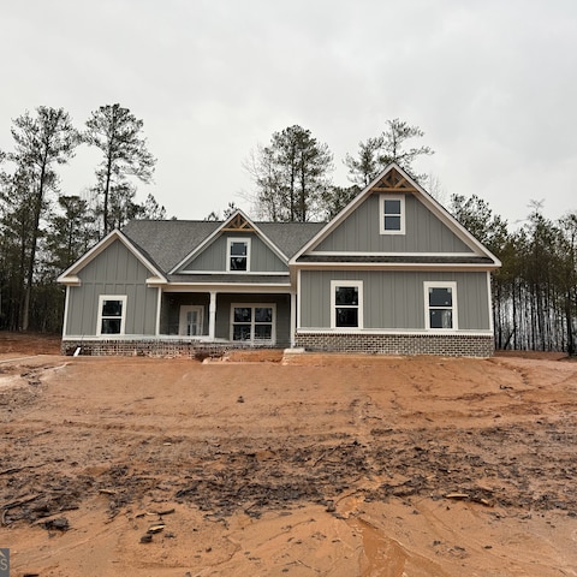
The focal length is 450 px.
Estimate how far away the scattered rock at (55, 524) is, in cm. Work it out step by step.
Edges: (41, 526), (69, 522)
Physical size: about 28.2 cm
Apparent size = sqrt((69 - 41)^2 + (526 - 522)^2) = 28 px
Distance = focal length * physical size / apparent size = 450 * 28.2 / 28 = 453.2 cm
